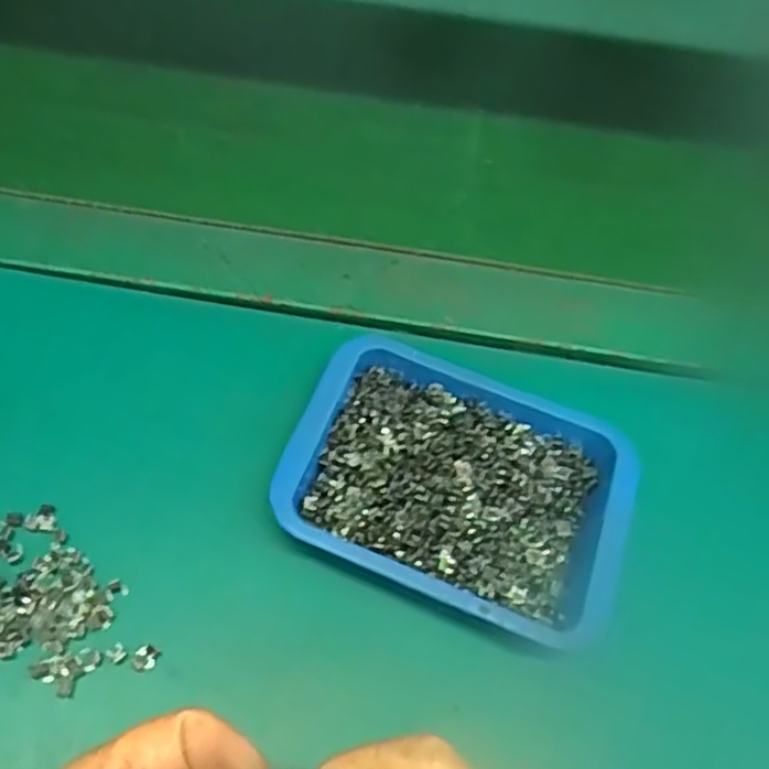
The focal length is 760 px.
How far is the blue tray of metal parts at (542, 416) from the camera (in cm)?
36.6
